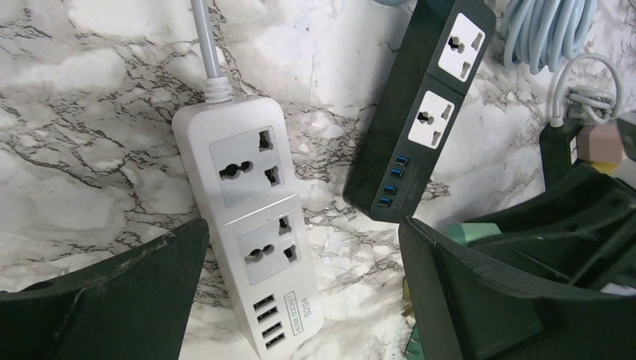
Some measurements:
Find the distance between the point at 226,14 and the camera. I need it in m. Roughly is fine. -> about 0.18 m
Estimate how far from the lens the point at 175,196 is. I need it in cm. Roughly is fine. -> about 18 cm
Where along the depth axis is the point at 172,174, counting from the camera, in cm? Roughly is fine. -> about 18 cm
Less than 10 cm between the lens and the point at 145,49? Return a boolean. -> false
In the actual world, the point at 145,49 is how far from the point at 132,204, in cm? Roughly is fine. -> about 8 cm
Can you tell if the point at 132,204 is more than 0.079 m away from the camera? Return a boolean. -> true
